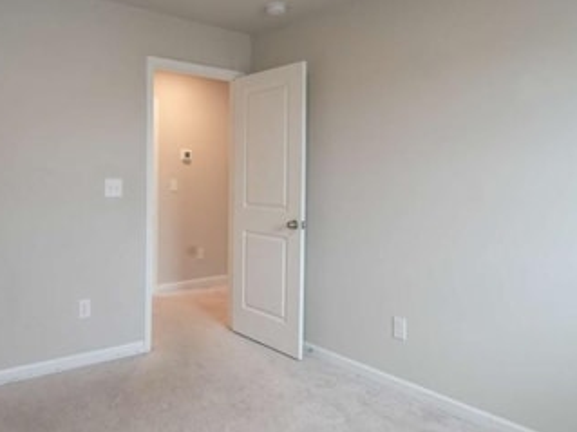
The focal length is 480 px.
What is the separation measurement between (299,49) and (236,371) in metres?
2.28

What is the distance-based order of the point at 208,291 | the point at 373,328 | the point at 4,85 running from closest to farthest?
the point at 4,85, the point at 373,328, the point at 208,291

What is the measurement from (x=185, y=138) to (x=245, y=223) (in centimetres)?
173

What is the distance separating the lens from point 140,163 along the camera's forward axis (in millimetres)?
3254

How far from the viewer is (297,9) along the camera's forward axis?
327 cm

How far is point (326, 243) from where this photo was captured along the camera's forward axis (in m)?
3.41

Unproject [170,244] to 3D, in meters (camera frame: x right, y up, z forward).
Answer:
(-1.27, -0.29, 5.05)

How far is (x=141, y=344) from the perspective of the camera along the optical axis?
132 inches

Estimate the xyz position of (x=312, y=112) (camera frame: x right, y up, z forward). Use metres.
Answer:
(0.15, 0.75, 3.46)

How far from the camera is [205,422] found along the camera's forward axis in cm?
249

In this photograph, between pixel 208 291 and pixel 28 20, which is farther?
pixel 208 291

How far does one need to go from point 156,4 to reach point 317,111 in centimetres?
132

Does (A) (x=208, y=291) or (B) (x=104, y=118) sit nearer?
(B) (x=104, y=118)

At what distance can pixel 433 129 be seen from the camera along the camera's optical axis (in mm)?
2777

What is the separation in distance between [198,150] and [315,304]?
7.85ft

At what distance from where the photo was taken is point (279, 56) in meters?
3.67

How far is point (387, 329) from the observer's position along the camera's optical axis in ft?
10.1

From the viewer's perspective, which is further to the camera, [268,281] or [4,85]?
[268,281]

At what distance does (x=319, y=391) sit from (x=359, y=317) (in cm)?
55

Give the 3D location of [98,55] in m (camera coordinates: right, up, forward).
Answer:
(-1.25, 1.06, 2.99)

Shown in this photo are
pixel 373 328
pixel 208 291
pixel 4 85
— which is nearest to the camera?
pixel 4 85

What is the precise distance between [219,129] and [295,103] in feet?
6.95

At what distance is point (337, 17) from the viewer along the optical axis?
323 centimetres
